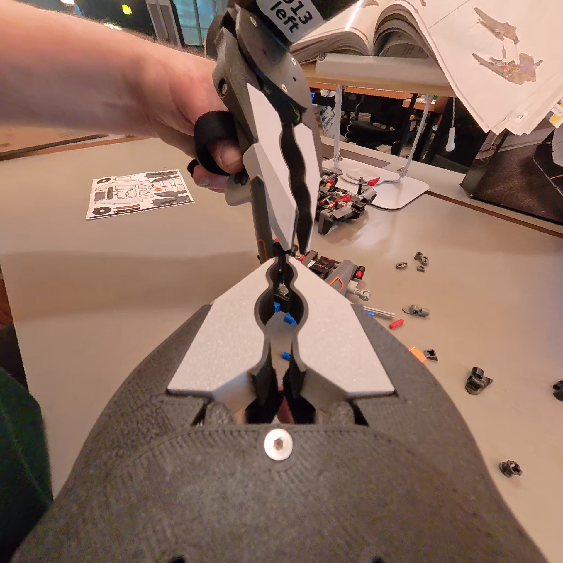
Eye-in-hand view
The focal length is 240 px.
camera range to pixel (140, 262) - 27.4 centimetres
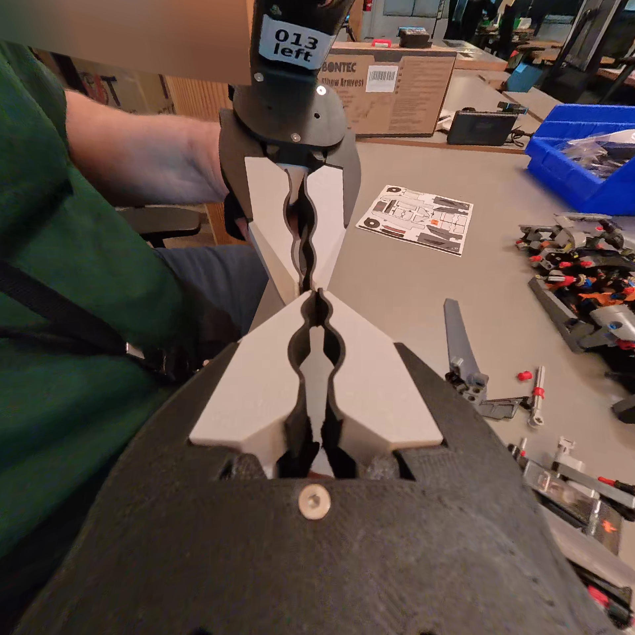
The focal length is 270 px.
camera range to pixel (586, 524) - 14.5 centimetres
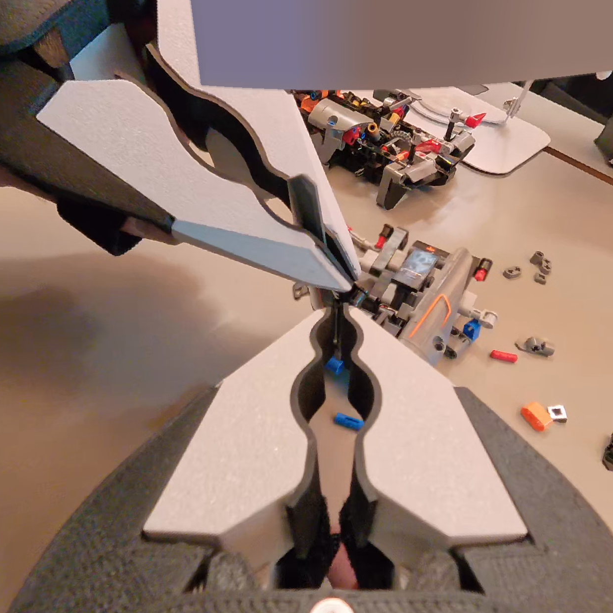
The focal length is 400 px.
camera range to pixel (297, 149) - 13.9 centimetres
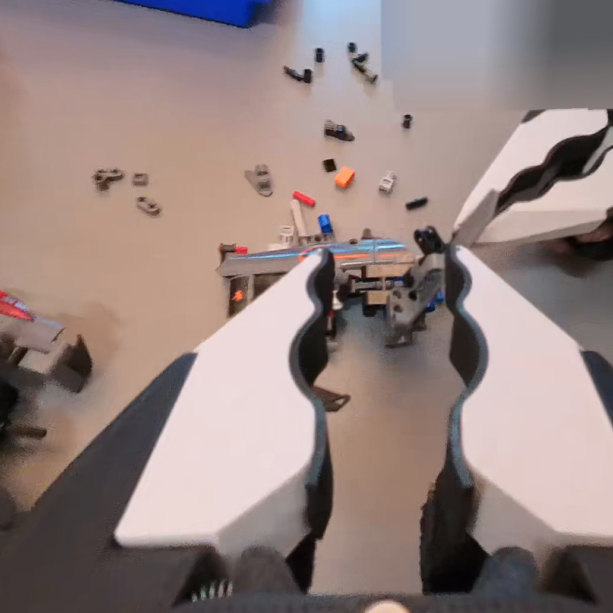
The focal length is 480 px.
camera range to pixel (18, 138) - 33.5 centimetres
